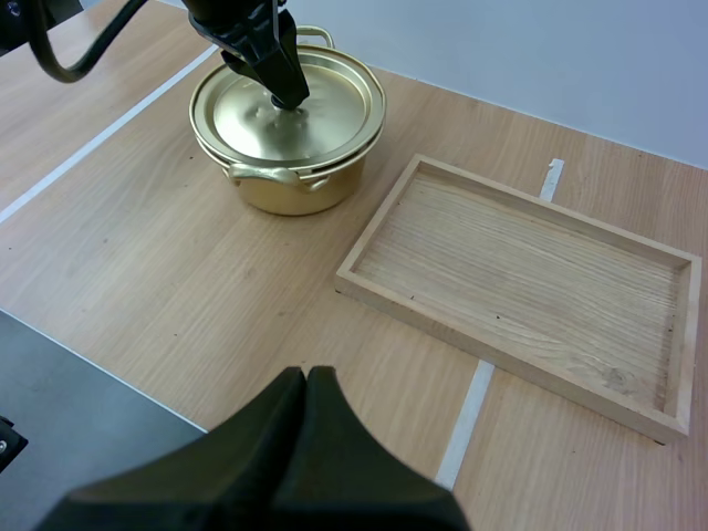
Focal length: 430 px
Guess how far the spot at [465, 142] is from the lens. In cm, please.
46.5
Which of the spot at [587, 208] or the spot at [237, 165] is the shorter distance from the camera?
spot at [237, 165]
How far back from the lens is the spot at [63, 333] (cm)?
33.4
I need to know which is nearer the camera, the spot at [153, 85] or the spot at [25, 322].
spot at [25, 322]
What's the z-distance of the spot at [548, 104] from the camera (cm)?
47.4
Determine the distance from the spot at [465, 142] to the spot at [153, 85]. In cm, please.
37.3
